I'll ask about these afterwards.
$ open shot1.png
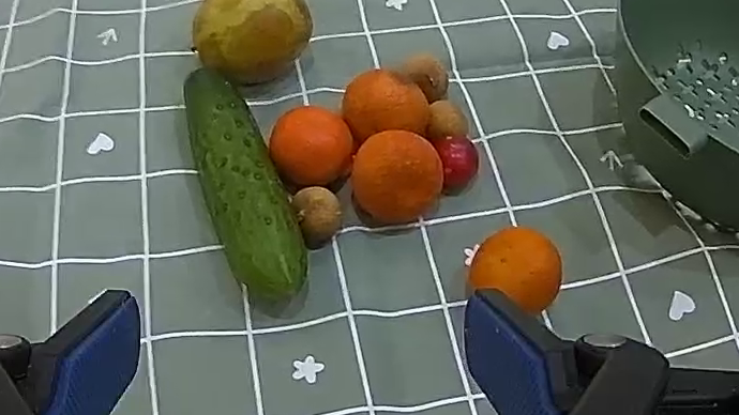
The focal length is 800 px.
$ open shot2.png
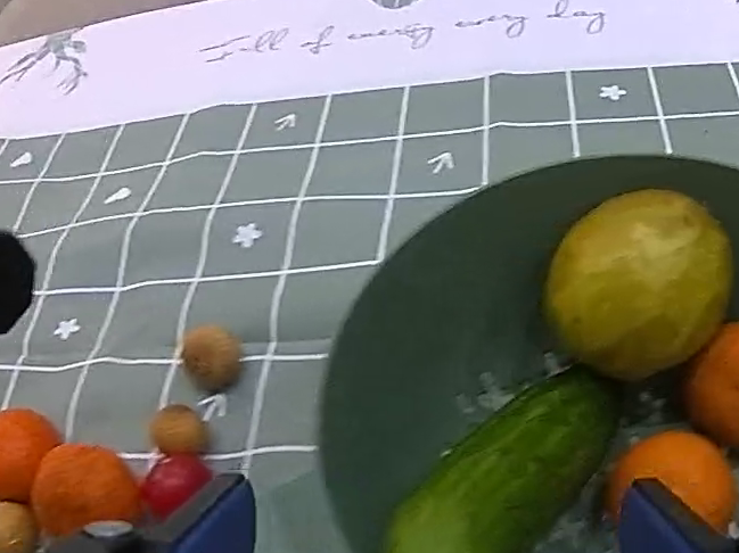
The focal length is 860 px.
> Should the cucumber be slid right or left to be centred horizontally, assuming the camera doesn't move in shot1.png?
Right
